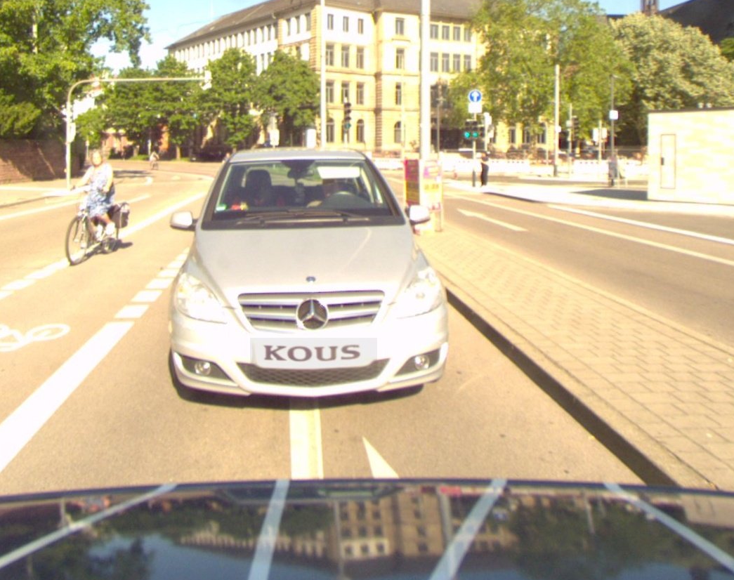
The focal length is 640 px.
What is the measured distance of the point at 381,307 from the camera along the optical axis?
3812 millimetres

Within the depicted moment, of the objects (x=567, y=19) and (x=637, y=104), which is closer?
(x=567, y=19)

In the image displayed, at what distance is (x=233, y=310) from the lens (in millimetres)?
3662

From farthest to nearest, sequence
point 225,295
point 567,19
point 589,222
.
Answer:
1. point 567,19
2. point 589,222
3. point 225,295

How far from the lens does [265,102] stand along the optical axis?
64.3 meters

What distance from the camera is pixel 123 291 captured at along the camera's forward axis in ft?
25.9

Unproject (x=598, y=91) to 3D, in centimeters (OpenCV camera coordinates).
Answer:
(2282, -2001, 6511)

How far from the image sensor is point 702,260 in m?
11.0

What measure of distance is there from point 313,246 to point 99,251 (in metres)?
6.47

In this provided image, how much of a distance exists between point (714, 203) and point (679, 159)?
1.61m

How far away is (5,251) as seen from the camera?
11.0 metres

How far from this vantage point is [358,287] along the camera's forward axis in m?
3.98

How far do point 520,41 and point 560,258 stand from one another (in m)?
64.2

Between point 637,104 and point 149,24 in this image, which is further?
point 637,104

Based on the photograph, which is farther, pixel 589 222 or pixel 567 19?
pixel 567 19

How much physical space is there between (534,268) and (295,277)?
19.9 ft

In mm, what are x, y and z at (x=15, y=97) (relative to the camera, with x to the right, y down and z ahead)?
(-17582, -9293, 28732)

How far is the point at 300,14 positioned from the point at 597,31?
33687mm

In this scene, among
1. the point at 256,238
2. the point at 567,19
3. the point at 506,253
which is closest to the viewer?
the point at 256,238

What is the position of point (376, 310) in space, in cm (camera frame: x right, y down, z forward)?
(3, 10, 377)

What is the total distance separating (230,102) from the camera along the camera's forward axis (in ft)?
244

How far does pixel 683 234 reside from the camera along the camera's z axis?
14128mm

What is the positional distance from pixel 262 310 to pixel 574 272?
6.40m
